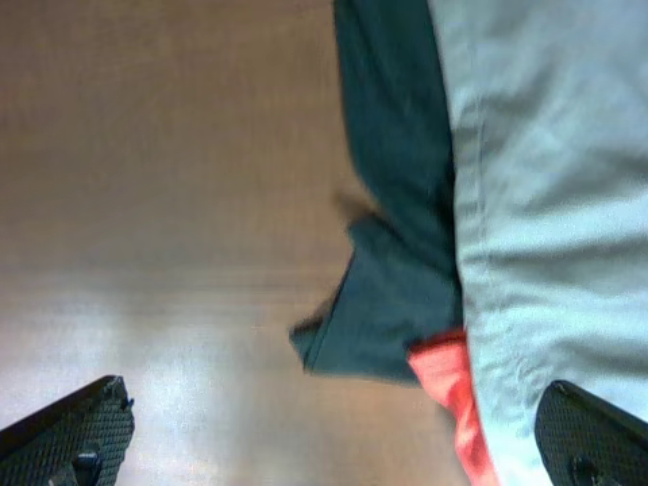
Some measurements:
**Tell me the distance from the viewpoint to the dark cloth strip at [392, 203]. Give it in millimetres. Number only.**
272

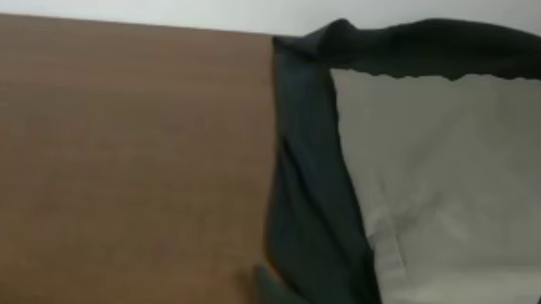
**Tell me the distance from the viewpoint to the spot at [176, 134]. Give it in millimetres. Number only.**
456

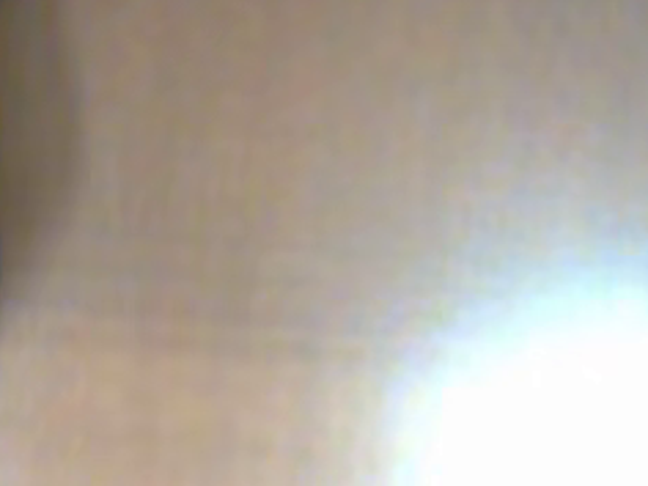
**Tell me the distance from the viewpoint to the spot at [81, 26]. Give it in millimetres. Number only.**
249

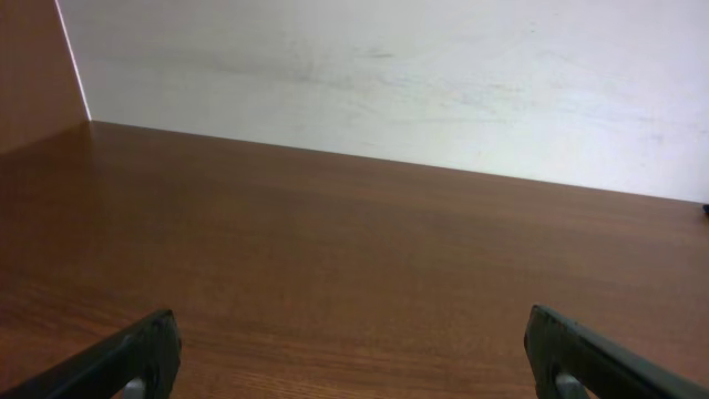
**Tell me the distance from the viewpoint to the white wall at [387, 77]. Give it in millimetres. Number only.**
579

